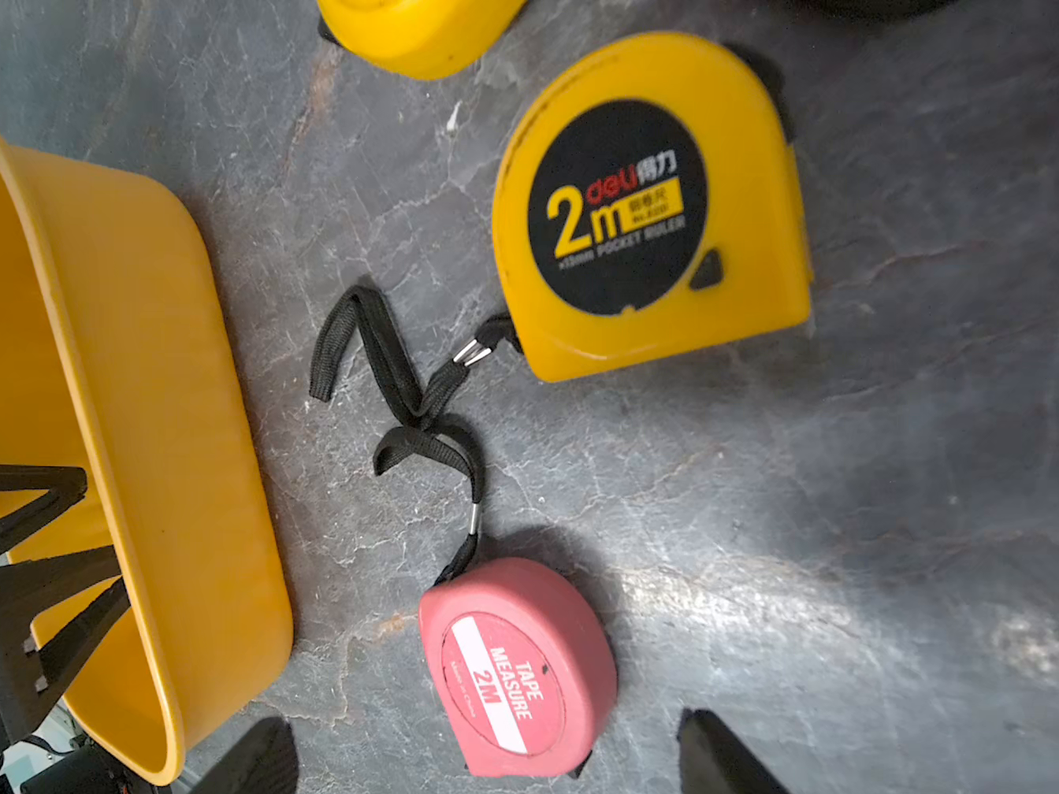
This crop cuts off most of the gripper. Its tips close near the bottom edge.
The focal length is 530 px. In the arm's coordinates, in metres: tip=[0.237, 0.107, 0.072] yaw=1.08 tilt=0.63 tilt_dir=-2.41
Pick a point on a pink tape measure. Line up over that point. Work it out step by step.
Pink tape measure: pixel (516, 644)
Spot straight below the gripper: (622, 595)
Offset right in the picture ≈ -0.023 m
Offset up in the picture ≈ -0.012 m
Picture right, in the arm's axes = (cos(yaw), sin(yaw)) = (cos(1.08), sin(1.08)) = (0.471, 0.882)
Picture up, in the arm's axes = (-sin(yaw), cos(yaw)) = (-0.882, 0.471)
Move = offset right · picture right + offset up · picture up = -0.023 · (0.471, 0.882) + (-0.012) · (-0.882, 0.471) = (0.000, -0.026) m
Goal = tip + move = (0.237, 0.107) + (0.000, -0.026) = (0.237, 0.081) m
Distance to move = √(0.000² + (-0.026)²) = 0.026 m
Already lined up (within 0.02 m)? 0.026 ≥ 0.02, so no
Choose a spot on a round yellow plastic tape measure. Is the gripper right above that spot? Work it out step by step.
Round yellow plastic tape measure: pixel (647, 202)
Spot straight below the gripper: (622, 595)
Offset right in the picture ≈ 0.009 m
Offset up in the picture ≈ 0.091 m
Picture right, in the arm's axes = (cos(yaw), sin(yaw)) = (cos(1.08), sin(1.08)) = (0.471, 0.882)
Picture up, in the arm's axes = (-sin(yaw), cos(yaw)) = (-0.882, 0.471)
Move = offset right · picture right + offset up · picture up = 0.009 · (0.471, 0.882) + 0.091 · (-0.882, 0.471) = (-0.076, 0.051) m
Goal = tip + move = (0.237, 0.107) + (-0.076, 0.051) = (0.161, 0.158) m
Distance to move = √((-0.076)² + 0.051²) = 0.092 m
Lined up (within 0.02 m)? 0.092 ≥ 0.02, so no
